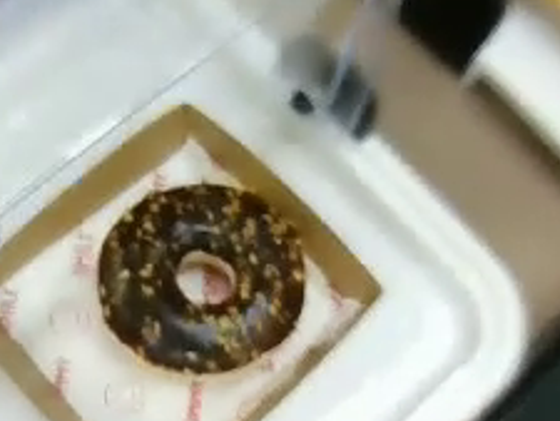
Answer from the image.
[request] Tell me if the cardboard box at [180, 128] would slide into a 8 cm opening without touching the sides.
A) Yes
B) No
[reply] B)
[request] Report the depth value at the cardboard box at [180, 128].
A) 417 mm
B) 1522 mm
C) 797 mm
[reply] A)
